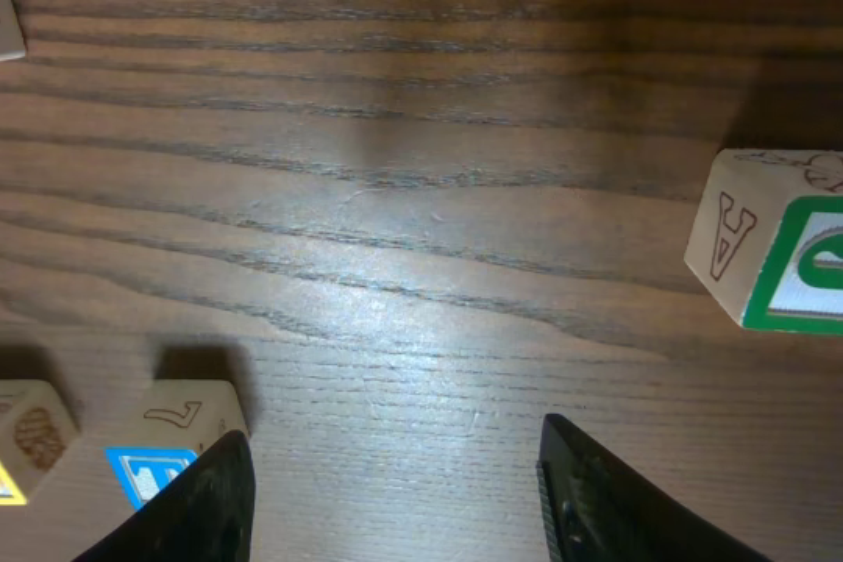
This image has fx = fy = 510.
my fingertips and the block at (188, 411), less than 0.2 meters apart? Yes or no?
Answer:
yes
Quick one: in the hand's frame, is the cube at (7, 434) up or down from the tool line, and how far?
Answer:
down: 0.043 meters
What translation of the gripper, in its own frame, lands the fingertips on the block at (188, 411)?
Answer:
left: 0.062 meters, down: 0.034 meters, forward: 0.056 meters
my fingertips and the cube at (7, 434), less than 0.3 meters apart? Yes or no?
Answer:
yes
